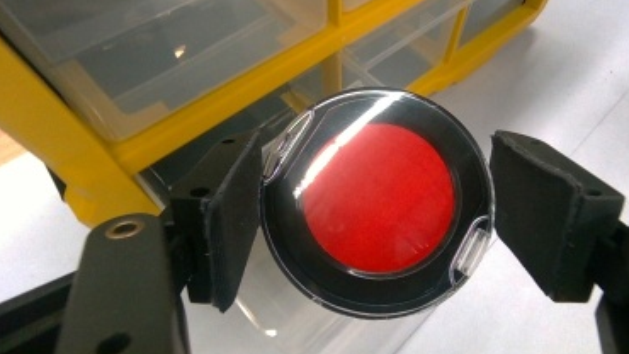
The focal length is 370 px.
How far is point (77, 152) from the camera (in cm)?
12.6
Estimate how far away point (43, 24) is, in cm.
10.6
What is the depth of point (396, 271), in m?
0.087
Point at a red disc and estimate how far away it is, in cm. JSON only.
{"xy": [378, 193], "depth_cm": 9.0}
